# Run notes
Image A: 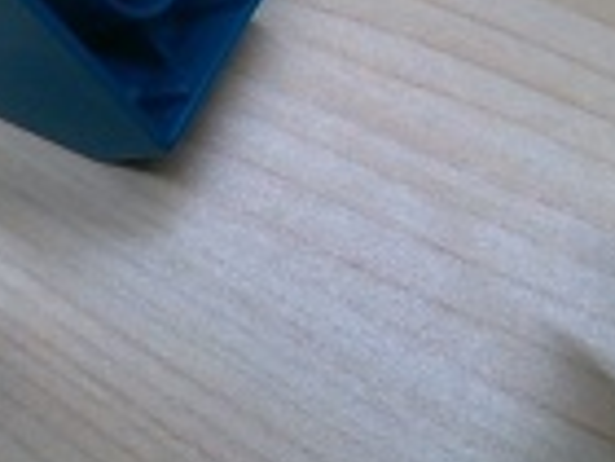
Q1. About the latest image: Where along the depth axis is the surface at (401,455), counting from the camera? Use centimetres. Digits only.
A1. 10.1

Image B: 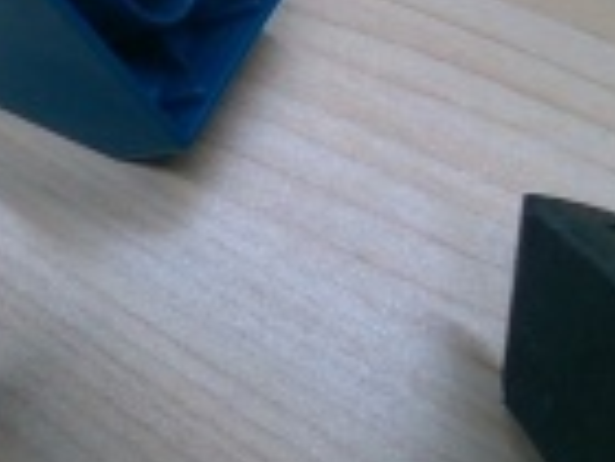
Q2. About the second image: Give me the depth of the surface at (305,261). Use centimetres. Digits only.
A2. 11.6

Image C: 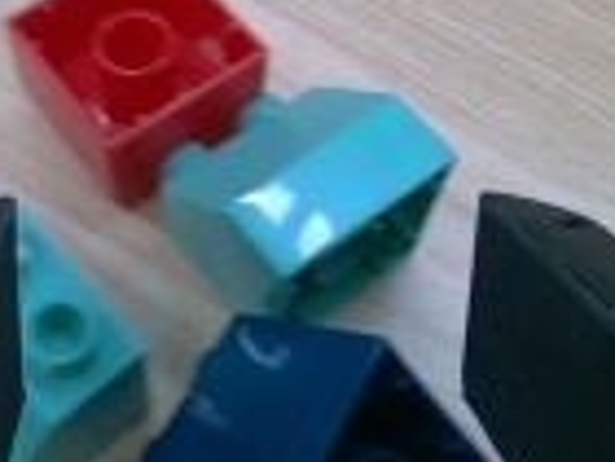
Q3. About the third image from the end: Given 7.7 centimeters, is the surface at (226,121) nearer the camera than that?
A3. No.

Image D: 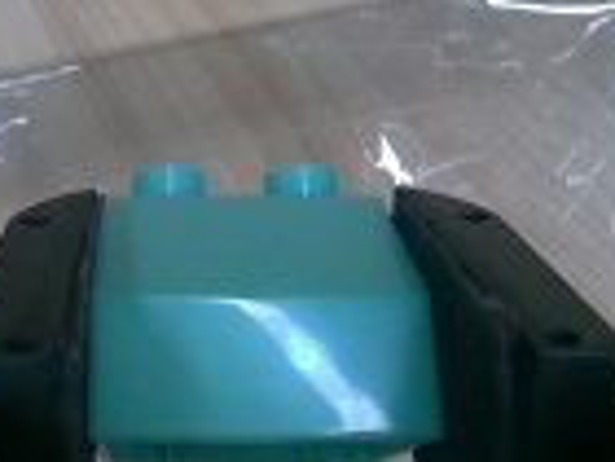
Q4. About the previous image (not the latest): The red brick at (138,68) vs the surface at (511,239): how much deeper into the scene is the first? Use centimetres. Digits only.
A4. 6.6

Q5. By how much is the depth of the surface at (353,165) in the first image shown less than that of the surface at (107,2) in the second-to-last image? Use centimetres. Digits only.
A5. 4.1

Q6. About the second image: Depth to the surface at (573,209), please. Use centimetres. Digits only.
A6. 9.0

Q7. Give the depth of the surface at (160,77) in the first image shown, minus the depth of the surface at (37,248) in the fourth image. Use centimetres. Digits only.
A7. 2.1

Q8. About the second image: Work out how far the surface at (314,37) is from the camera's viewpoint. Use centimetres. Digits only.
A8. 13.3

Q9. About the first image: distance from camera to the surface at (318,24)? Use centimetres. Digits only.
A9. 12.6

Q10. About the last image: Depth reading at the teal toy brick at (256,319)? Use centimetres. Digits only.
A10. 8.8

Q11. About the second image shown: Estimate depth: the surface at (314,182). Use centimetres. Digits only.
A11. 12.2

